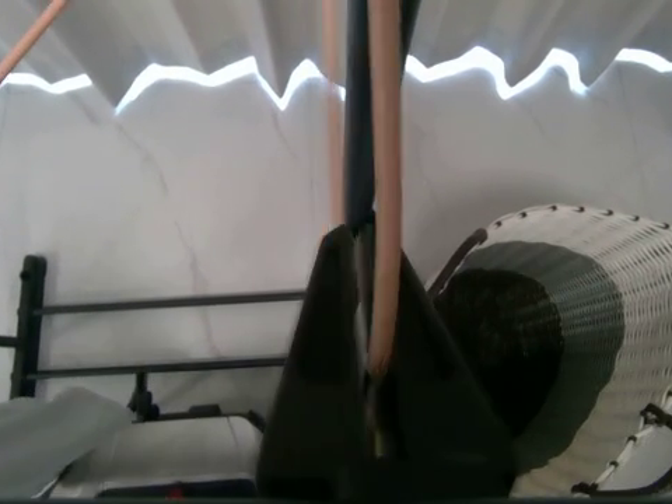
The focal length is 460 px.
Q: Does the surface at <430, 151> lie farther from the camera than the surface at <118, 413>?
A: yes
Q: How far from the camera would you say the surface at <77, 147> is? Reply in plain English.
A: About 109.0 cm.
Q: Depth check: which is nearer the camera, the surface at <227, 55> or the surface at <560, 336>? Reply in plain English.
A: The surface at <560, 336> is in front.
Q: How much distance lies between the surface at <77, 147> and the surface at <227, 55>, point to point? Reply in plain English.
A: Roughly 43.8 cm.
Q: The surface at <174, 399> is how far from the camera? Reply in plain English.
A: That's 97.6 cm.
